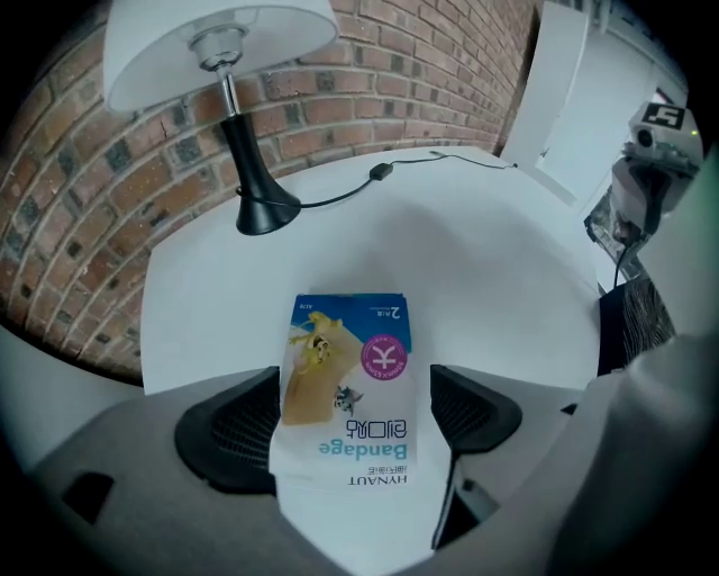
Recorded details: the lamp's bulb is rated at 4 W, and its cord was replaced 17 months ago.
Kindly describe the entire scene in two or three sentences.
The wide-angle view shows a white tabletop against a brick-patterned wall, with a black-based lamp and its cord towards the back. A colourful packet with cartoon characters lies between two dark gripper jaws in the foreground. At the right, a white device bearing a black-and-white marker is partly visible.
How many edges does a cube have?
12 edges
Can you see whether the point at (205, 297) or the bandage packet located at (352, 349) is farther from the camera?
The point at (205, 297)
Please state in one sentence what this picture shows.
A gripper's two dark jaws are positioned on either side of a bandage packet on a white table, with a lamp and a brick wall behind it.
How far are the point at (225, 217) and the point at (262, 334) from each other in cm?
~21.7 centimeters
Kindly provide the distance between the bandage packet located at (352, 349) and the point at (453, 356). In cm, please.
~9.3 centimeters
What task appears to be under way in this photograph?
Gripping a bandage packet
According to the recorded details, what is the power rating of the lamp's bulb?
4 W
